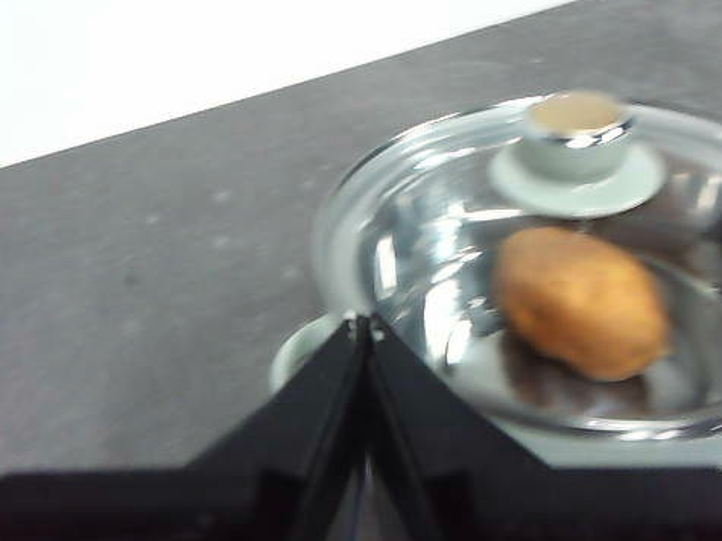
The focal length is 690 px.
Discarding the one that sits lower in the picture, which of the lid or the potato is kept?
the lid
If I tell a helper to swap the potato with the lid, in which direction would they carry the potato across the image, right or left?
right
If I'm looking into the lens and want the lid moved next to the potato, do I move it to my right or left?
right
